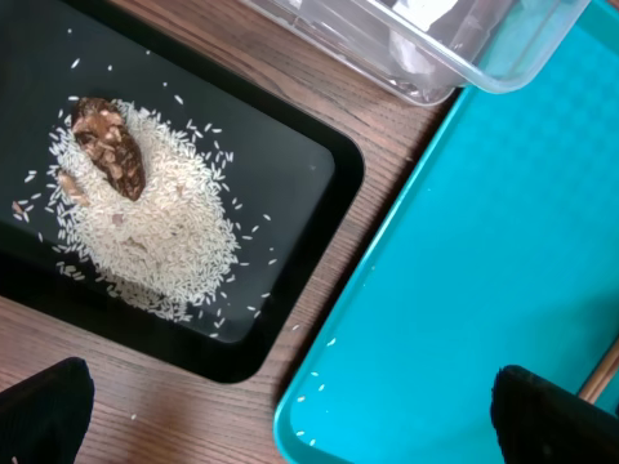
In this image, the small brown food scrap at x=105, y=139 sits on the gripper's left.
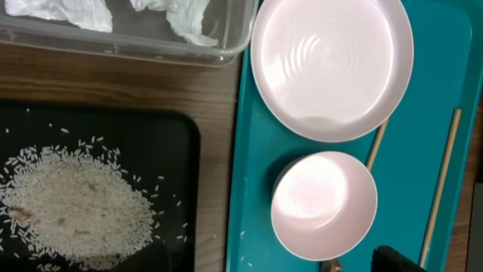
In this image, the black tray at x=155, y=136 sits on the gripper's left.
